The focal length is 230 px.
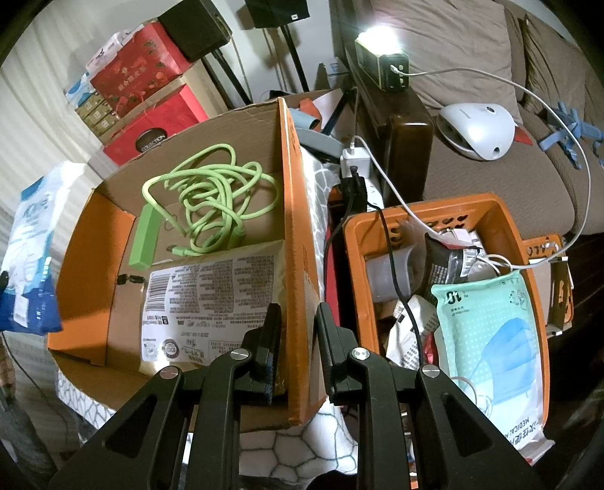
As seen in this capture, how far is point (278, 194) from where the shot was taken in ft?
0.784

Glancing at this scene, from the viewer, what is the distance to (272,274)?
0.484ft

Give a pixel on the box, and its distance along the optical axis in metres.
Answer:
[298,241], 0.117 metres

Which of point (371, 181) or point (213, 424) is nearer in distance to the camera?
point (213, 424)

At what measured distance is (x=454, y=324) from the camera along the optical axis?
181 millimetres

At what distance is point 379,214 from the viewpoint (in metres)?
0.273

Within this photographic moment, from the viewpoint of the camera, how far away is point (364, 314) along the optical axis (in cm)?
23.5

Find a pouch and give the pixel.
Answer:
[30,256]

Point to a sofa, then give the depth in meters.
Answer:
[491,181], 0.367 meters

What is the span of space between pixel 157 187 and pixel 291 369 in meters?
0.295

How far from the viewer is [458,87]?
1.417ft

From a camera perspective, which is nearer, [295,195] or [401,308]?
[295,195]

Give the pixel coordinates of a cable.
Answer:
(211,200)

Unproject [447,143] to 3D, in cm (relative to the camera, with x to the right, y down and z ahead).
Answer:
(37.0, -26.5, 43.9)

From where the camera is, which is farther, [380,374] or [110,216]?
[110,216]

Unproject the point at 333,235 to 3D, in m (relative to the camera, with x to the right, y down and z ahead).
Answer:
(0.043, -0.018, 0.276)

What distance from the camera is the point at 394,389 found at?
59 millimetres

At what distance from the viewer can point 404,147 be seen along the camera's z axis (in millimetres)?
308

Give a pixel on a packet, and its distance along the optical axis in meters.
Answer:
(211, 302), 0.151 meters

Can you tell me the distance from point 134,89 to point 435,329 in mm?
885

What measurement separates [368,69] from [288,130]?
1.234ft

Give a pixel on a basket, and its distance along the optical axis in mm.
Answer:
(355, 264), 263 mm
